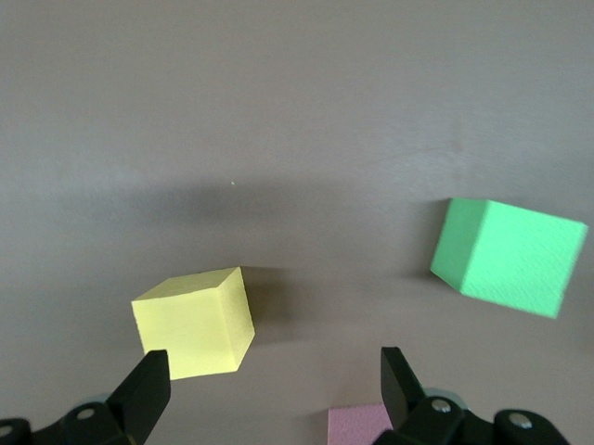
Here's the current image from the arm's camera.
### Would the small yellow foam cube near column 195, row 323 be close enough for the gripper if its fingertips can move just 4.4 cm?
no

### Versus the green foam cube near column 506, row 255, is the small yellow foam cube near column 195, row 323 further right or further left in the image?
left

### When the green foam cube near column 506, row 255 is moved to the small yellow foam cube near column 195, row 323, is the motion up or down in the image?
down

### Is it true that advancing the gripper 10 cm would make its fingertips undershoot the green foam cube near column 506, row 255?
no

